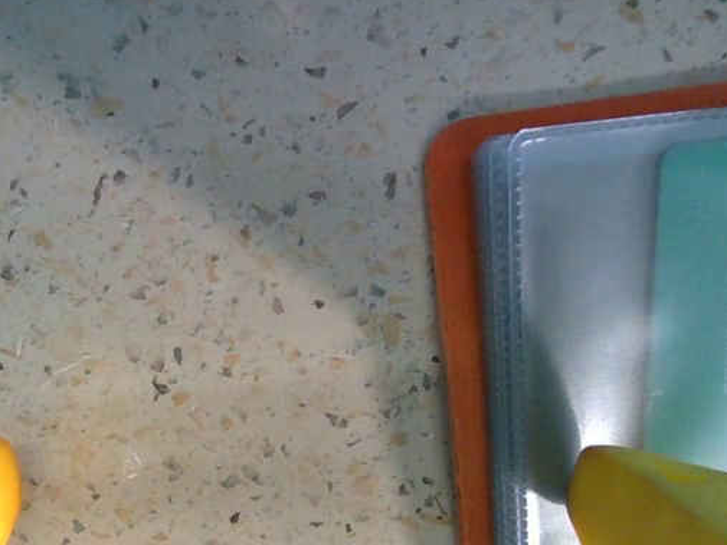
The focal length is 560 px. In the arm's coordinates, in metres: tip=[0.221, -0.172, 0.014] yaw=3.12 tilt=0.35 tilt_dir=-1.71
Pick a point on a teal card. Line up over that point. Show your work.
Teal card: at (697, 363)
Going straight down, the gripper lands at: (292, 456)
Error right in the picture ≈ 0.066 m
Error up in the picture ≈ 0.019 m
Picture right, in the arm's axes = (cos(yaw), sin(yaw)) = (cos(3.12), sin(3.12)) = (-1.000, 0.022)
Picture up, in the arm's axes = (-sin(yaw), cos(yaw)) = (-0.022, -1.000)
Move = error right · picture right + error up · picture up = 0.066 · (-1.000, 0.022) + 0.019 · (-0.022, -1.000) = (-0.066, -0.018) m
Target = tip + move = (0.221, -0.172) + (-0.066, -0.018) = (0.155, -0.190) m
Distance to move = √((-0.066)² + (-0.018)²) = 0.068 m
Lined up to begin with (within 0.02 m)? 0.068 ≥ 0.02, so no
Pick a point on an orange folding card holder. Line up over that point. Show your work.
Orange folding card holder: at (448, 167)
Going straight down, the gripper lands at: (292, 456)
Error right in the picture ≈ 0.026 m
Error up in the picture ≈ 0.051 m
Picture right, in the arm's axes = (cos(yaw), sin(yaw)) = (cos(3.12), sin(3.12)) = (-1.000, 0.022)
Picture up, in the arm's axes = (-sin(yaw), cos(yaw)) = (-0.022, -1.000)
Move = error right · picture right + error up · picture up = 0.026 · (-1.000, 0.022) + 0.051 · (-0.022, -1.000) = (-0.027, -0.050) m
Target = tip + move = (0.221, -0.172) + (-0.027, -0.050) = (0.194, -0.222) m
Distance to move = √((-0.027)² + (-0.050)²) = 0.057 m
Lined up to begin with (within 0.02 m)? 0.057 ≥ 0.02, so no
